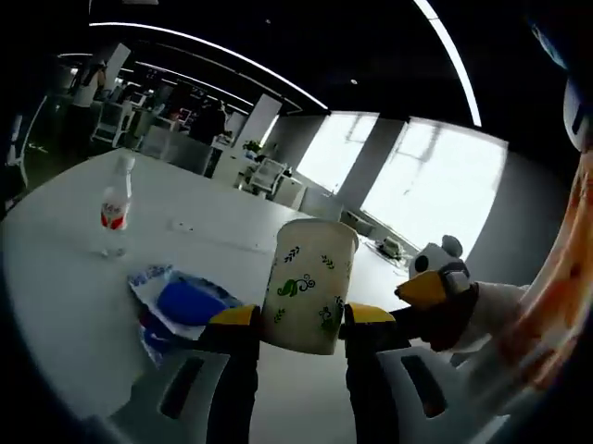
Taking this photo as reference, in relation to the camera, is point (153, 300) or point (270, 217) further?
point (270, 217)

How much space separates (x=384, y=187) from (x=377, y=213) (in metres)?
0.41

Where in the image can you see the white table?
(56,278)

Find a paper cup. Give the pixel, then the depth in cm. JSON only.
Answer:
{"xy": [309, 286], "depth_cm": 10.1}

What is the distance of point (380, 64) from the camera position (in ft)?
6.70

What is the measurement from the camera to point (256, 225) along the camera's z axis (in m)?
0.71

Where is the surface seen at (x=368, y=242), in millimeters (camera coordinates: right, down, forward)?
(552, 190, 1559)

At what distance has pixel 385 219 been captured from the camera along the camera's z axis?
2.57m

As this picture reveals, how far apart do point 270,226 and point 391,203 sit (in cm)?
226.8

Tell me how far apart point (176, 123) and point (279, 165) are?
1.89 m

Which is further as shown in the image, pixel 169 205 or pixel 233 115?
pixel 233 115

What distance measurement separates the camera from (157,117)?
167.0 cm

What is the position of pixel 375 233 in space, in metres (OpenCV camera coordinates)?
(1.017, 0.187, 2.569)

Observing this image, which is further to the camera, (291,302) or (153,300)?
(153,300)

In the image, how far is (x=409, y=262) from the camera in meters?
1.53

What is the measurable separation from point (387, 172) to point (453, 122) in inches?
52.94

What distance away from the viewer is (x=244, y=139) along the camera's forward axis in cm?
516.6

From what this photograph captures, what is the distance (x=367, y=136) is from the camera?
10.472 ft

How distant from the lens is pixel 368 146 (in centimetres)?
309.5
